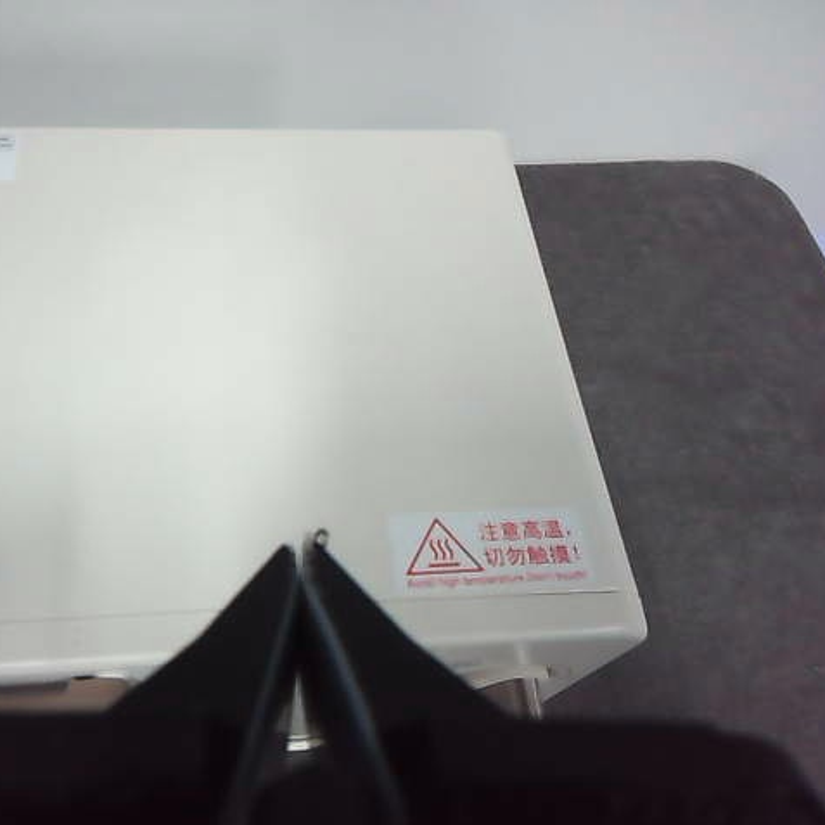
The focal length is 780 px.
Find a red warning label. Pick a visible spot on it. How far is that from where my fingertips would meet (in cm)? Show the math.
Where the fingertips would meet: pixel (305, 563), depth ≈ 13.4 cm
Red warning label: pixel (440, 554), depth ≈ 21.9 cm
Forward = object depth - fingertip depth = 21.9 - 13.4 = 8.5 cm
Right of the fingertips ≈ 3.8 cm
Down from the fingertips ≈ 1.4 cm
Distance = sqrt(forward^2 + right^2 + down^2) = sqrt(8.5^2 + 3.8^2 + 1.4^2) = 9.4 cm
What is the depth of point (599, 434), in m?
0.486
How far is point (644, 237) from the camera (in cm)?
58.1
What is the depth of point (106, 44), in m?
0.495
